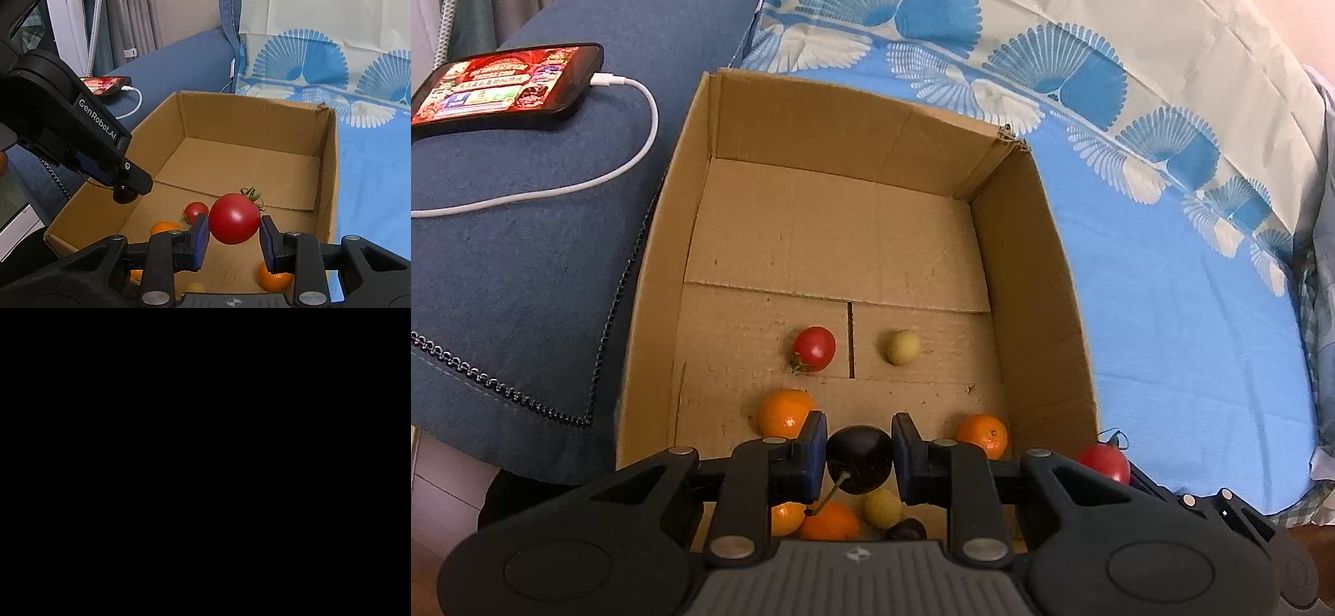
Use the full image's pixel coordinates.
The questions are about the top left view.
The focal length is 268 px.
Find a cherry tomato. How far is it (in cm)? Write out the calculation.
Position in the image: (235, 218)
Edge pixels: (234, 193), (234, 244)
Span in pixels = 244 - 193 = 51 px
Real span: about 2.8 cm
Distance = focal length * real span / span in pixels = 268 * 2.8 / 51 = 14.7 cm
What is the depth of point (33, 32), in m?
1.019
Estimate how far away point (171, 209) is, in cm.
38.9
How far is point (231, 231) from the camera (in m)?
0.134
